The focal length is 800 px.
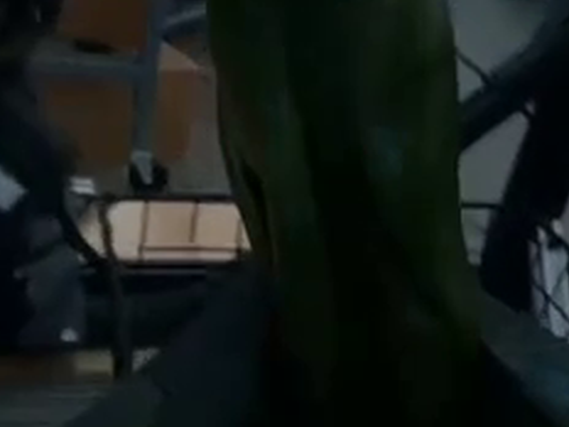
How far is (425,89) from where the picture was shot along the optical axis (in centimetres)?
8.2

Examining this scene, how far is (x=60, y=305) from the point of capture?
19.78 inches

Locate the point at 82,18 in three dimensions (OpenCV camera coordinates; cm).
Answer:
(-54.7, -52.9, 213.0)

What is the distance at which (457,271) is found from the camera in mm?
84

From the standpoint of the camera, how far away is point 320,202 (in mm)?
83

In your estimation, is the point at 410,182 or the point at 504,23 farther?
the point at 504,23

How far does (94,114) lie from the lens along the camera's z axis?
88.95 inches

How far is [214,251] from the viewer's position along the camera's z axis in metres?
0.620

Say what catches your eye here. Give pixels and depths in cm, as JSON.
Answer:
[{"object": "dark green vegetable", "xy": [322, 150], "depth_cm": 8.2}]

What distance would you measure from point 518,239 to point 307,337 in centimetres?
50.1

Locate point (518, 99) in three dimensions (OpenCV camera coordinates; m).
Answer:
(0.148, -0.072, 0.499)

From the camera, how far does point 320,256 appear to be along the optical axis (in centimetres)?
8.3

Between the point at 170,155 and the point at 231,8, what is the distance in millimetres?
2540

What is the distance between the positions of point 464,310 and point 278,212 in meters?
0.022

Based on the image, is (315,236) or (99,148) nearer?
(315,236)

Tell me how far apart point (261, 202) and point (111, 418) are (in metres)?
0.030

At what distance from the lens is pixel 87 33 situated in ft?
7.067

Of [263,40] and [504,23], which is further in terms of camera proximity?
[504,23]
